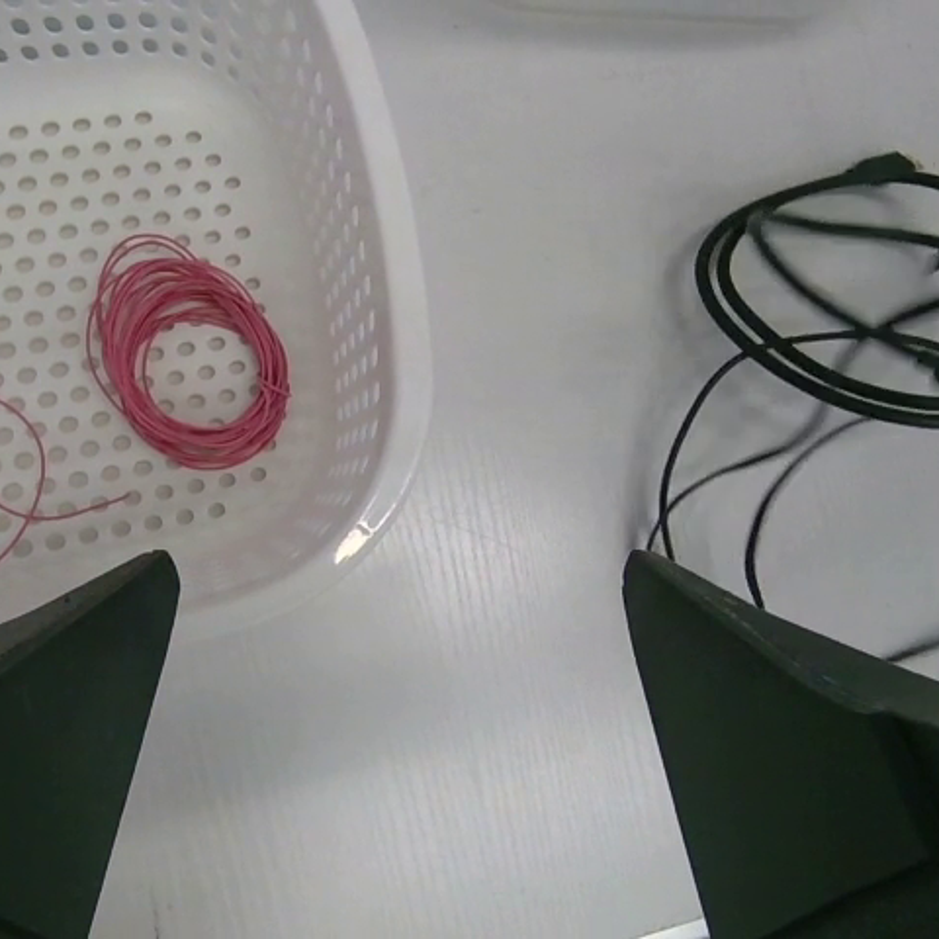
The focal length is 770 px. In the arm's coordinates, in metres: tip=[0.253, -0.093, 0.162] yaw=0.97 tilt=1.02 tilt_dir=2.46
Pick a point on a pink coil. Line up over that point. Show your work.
Pink coil: pixel (186, 353)
Spot straight below the gripper: (355, 574)
Error right in the image ≈ -0.067 m
Error up in the image ≈ 0.085 m
Image right, in the arm's axes = (cos(yaw), sin(yaw)) = (cos(0.97), sin(0.97)) = (0.565, 0.825)
Image up, in the arm's axes = (-sin(yaw), cos(yaw)) = (-0.825, 0.565)
Move = error right · image right + error up · image up = -0.067 · (0.565, 0.825) + 0.085 · (-0.825, 0.565) = (-0.108, -0.007) m
Target = tip + move = (0.253, -0.093) + (-0.108, -0.007) = (0.145, -0.100) m
Length of the move = √((-0.108)² + (-0.007)²) = 0.108 m
Lined up to begin with (within 0.02 m)? 0.108 ≥ 0.02, so no
